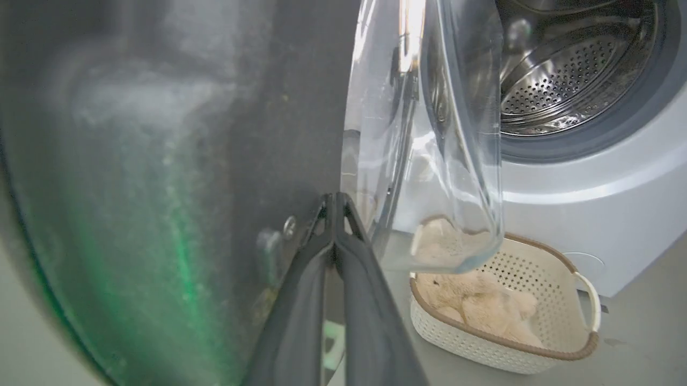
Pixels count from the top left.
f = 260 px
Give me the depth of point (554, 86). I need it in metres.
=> 0.658 m
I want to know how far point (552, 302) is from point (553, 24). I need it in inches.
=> 25.3 in
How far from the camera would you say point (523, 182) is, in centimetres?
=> 49.6 cm
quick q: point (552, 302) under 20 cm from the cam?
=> No
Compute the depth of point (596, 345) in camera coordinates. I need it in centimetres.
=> 36.9 cm
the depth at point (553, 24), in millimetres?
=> 606 mm
